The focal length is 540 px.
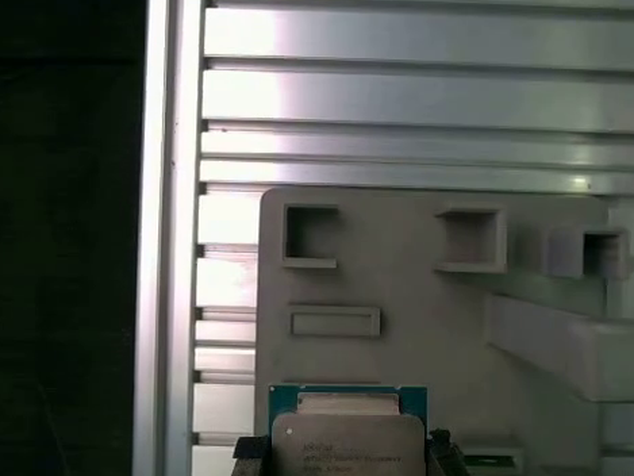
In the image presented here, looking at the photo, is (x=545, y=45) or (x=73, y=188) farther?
(x=73, y=188)

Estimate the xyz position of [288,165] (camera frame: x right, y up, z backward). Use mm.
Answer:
(-18, 46, -342)

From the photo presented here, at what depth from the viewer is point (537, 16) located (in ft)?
1.123

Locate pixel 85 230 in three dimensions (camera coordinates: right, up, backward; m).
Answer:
(-0.505, 0.016, -1.168)

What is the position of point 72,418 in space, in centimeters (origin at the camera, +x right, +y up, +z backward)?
(-53.8, -39.7, -116.2)

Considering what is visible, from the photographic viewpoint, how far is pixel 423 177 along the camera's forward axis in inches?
13.44

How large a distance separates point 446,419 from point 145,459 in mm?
192

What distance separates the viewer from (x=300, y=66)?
34.4 cm

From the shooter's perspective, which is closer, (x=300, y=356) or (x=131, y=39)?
(x=300, y=356)

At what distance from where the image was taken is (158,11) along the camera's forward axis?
341 mm

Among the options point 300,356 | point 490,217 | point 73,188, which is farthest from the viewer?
point 73,188

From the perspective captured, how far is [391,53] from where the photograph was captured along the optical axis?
342 millimetres

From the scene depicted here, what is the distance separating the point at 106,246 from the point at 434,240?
98.9 centimetres

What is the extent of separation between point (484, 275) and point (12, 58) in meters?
1.211

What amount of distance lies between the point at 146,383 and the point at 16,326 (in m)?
1.000

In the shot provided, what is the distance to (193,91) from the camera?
341 mm

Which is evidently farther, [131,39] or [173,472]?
[131,39]

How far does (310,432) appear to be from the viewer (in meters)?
0.149

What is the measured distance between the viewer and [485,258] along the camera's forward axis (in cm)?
31.7

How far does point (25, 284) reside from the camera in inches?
45.94

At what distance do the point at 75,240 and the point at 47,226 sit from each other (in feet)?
0.220

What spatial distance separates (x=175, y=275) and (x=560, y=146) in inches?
10.17

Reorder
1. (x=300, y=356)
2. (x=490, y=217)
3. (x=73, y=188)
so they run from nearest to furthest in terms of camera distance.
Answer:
(x=490, y=217), (x=300, y=356), (x=73, y=188)
